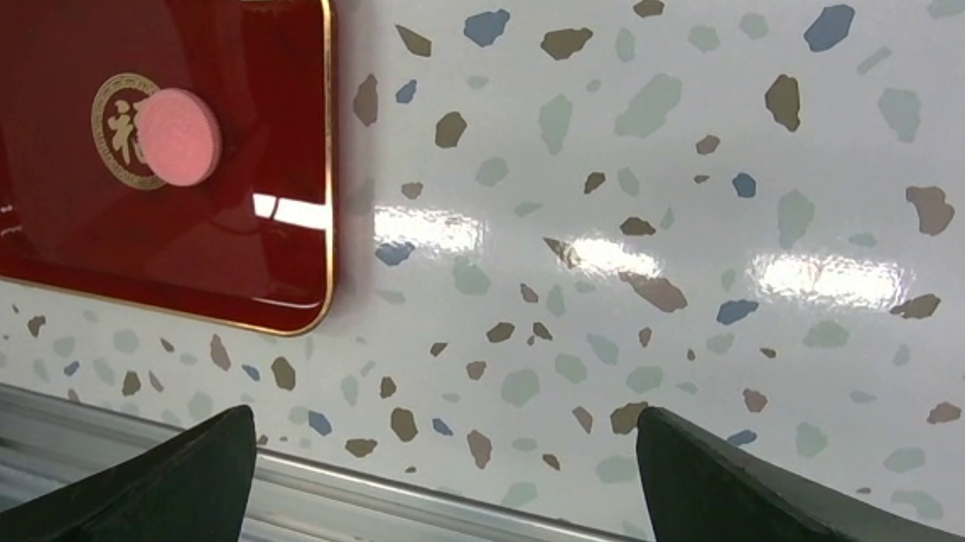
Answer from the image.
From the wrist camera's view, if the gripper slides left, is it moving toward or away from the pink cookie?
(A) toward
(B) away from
(A) toward
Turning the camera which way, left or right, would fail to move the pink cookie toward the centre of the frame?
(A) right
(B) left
(A) right
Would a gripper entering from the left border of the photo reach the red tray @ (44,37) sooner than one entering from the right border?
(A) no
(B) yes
(B) yes
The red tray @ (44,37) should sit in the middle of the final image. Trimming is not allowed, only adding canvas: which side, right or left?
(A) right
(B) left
(B) left
